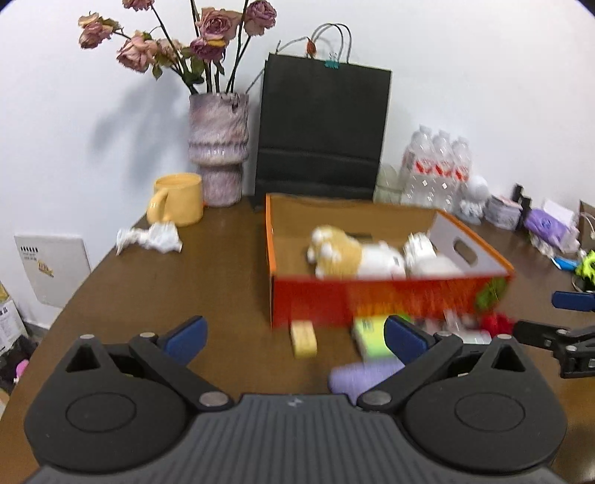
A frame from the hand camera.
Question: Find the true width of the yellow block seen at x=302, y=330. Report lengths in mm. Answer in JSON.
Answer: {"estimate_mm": 23}

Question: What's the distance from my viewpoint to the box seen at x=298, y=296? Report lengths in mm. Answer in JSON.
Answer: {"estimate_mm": 259}

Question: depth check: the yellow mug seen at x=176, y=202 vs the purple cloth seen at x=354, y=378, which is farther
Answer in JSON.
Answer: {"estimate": "yellow mug"}

